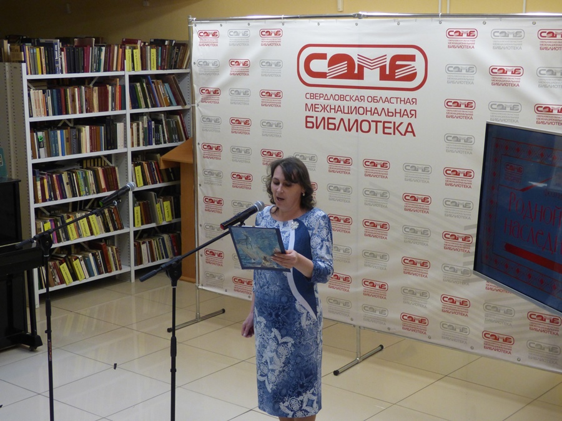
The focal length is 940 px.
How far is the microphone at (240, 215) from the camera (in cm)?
426.9
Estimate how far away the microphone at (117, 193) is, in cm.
502.9
